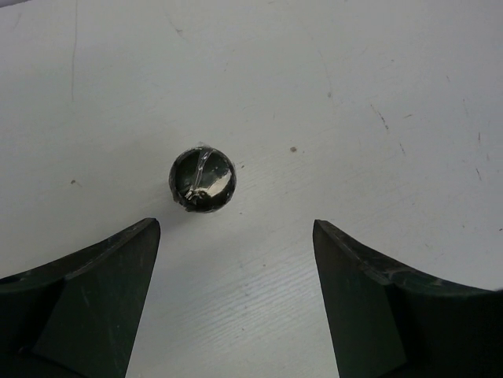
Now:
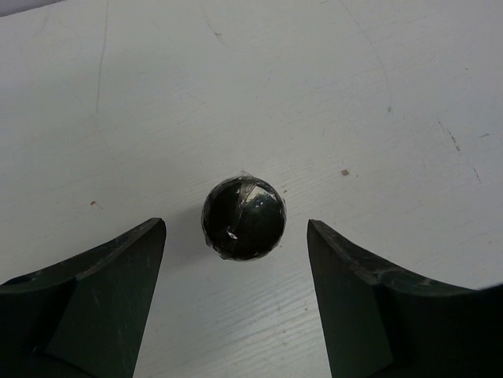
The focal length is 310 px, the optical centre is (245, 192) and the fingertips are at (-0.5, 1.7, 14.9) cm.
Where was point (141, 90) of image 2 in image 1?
[112, 80]
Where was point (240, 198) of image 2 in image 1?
[199, 163]
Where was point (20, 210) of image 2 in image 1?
[5, 190]
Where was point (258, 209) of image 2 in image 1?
[214, 172]
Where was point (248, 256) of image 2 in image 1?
[207, 208]
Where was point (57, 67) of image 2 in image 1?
[32, 60]
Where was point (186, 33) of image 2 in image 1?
[151, 30]
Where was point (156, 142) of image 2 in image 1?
[127, 126]
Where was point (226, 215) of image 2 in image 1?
[188, 176]
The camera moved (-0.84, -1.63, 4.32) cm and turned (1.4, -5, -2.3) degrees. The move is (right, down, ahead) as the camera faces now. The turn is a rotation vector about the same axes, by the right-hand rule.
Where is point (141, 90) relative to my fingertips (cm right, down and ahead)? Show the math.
Same point in image 1: (112, 80)
Lens distortion: small
Without the rotation = (112, 80) rotated by (-1.4, 5, 2.3) degrees = (148, 87)
Parallax in x = 148 - 141 = 7 px, too small to triangulate
Estimated depth: about 25.4 cm
Right of the camera = (x - centre x) * depth / focal length = (141 - 245) * 25.4 / 310 = -8.5 cm
Down from the camera = (y - centre y) * depth / focal length = (90 - 192) * 25.4 / 310 = -8.4 cm
From the fingertips = (right, down, depth) - fingertips = (-8.5, -8.4, 25.4) - (-0.5, 1.7, 14.9) = (-8.0, -10.1, 10.5) cm
Is that point where the fingertips would close? no
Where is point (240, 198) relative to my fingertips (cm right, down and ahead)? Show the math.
Same point in image 1: (199, 163)
Lens distortion: small
Without the rotation = (199, 163) rotated by (-1.4, 5, 2.3) degrees = (227, 170)
Parallax in y = 170 - 198 = -28 px
Pixels from centre = 170 - 192 = -22 px
Depth = (focal length * move down - pixels from centre * move ahead) / parallax = (310 * (-1.63) - (-22) * 4.32) / (-28) = (-505.3 - (-95.04)) / (-28) = -410.26 / (-28) = 14.7 cm
Right of the camera = (x - centre x) * depth / focal length = (240 - 245) * 14.7 / 310 = -0.2 cm
Down from the camera = (y - centre y) * depth / focal length = (198 - 192) * 14.7 / 310 = 0.3 cm
From the fingertips = (right, down, depth) - fingertips = (-0.2, 0.3, 14.7) - (-0.5, 1.7, 14.9) = (0.3, -1.4, -0.2) cm
Is that point where the fingertips would close? maybe
